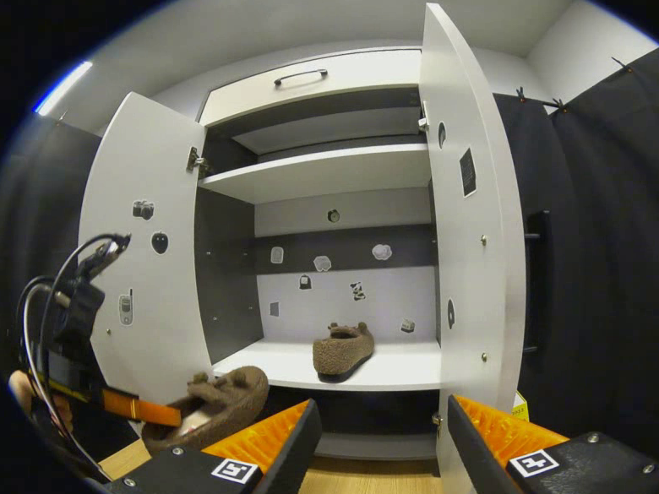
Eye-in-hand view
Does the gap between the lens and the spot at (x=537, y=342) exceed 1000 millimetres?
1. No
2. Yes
1
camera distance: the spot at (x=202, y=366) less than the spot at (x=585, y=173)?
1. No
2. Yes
2
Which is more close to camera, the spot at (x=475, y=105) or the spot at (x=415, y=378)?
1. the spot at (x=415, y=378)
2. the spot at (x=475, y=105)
2
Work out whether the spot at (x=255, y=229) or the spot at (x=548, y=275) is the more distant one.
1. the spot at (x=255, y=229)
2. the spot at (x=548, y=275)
1
